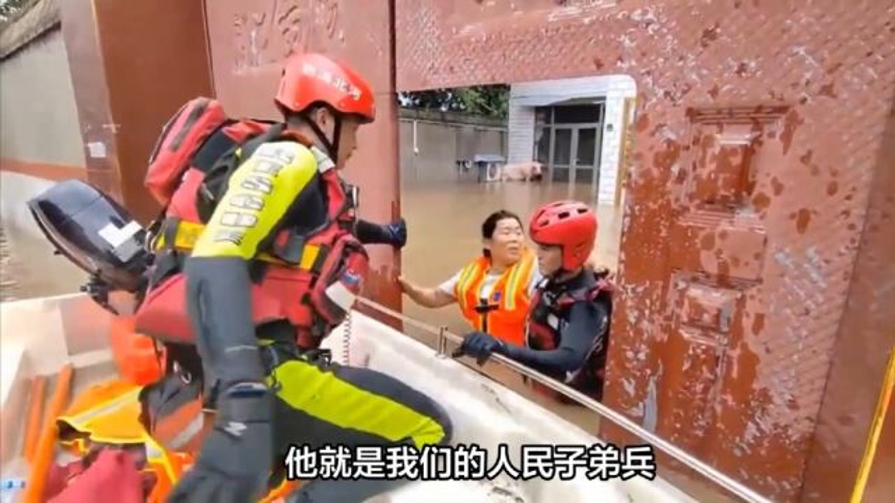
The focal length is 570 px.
What's the depth to the outboard motor near 94,238? In meters, please. Round it.
Answer: That's 1.9m.
Please give distance of the red safety helmet near 325,87 from the reflective life jacket near 287,263. In meters, please. Round it.
Answer: That's roughly 0.5m.
Compute the depth difference, the black glove near 480,347 minus the reflective life jacket near 287,263. In meters, please. Round it.
Answer: About 0.4m.
the backpack near 195,144 or the spot at 406,431 nearer to camera
Answer: Closer: the backpack near 195,144
